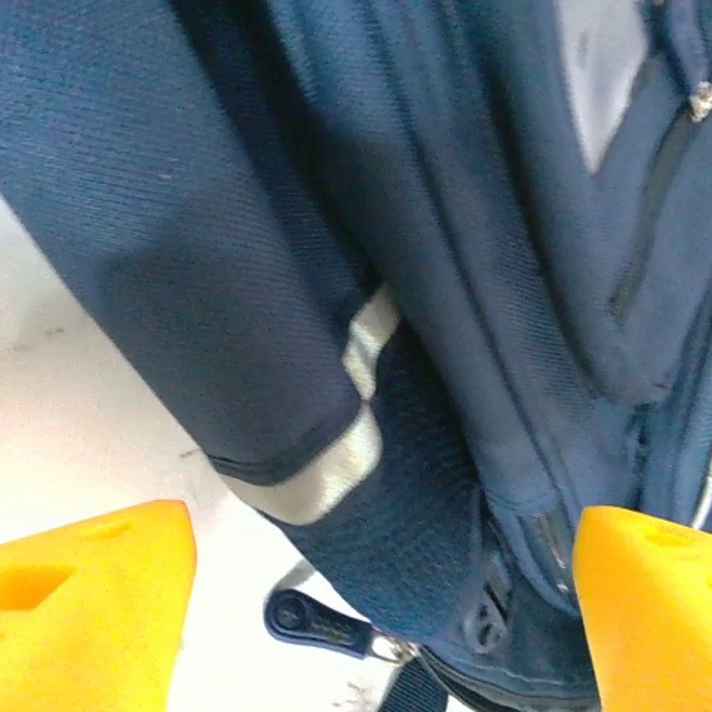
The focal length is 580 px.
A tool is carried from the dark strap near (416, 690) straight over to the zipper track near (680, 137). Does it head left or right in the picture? Right.
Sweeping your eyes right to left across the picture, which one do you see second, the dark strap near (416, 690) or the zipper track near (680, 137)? The dark strap.
